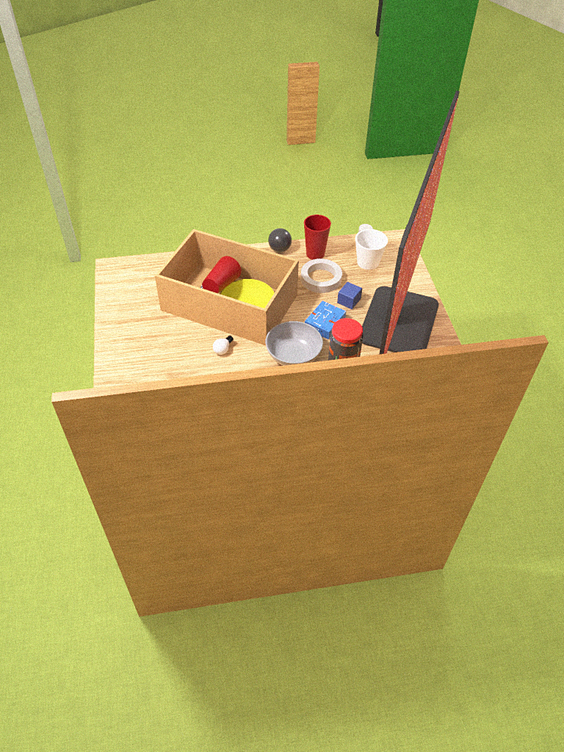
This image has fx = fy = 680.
Operator: What's nearer the camera in this picture, the jar located at (345, 339) or the monitor located at (415, 304)?
Robot: That would be the jar.
Operator: Quick check: how far is pixel (160, 250) from the monitor located at (415, 304), in cm?
Robot: About 158 cm.
Operator: What's the 3D distance the cup located at (222, 275) to the jar located at (345, 339), in cm?
Robot: About 40 cm, straight-line.
